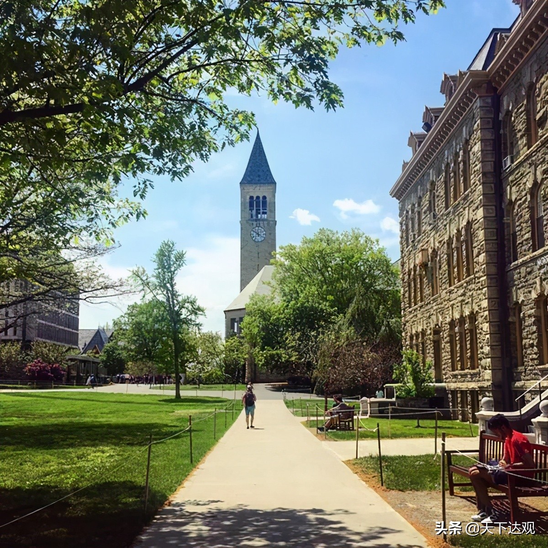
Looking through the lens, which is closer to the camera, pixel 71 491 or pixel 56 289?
pixel 71 491

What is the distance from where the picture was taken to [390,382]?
4800 centimetres

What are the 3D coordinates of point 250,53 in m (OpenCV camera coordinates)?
(-0.40, -3.82, 11.97)

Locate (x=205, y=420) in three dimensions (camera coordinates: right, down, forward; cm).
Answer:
(-290, 617, 2917)

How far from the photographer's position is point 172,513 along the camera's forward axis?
373 inches

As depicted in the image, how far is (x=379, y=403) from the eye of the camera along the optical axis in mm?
31359

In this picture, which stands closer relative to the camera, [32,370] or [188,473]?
[188,473]

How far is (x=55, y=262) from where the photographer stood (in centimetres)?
2222

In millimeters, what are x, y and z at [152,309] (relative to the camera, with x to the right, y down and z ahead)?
(-10086, 2971, 57375)

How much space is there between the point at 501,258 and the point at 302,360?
121 ft

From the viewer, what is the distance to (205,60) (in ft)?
37.9

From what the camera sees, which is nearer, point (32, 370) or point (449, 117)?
point (449, 117)

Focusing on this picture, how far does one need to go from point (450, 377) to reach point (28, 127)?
2281cm

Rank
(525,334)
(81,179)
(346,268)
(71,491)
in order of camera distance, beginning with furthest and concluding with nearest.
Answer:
(346,268), (525,334), (81,179), (71,491)

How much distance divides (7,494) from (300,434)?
12.4 meters

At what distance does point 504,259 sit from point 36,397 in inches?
1324

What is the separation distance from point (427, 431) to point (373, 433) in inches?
71.8

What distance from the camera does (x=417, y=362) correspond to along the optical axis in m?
29.0

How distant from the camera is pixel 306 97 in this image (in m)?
11.7

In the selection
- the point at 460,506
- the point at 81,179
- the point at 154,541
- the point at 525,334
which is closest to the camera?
the point at 154,541

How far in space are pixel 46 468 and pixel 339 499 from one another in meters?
6.99

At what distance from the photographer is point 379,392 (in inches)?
1344

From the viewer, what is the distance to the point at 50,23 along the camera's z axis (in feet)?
28.8
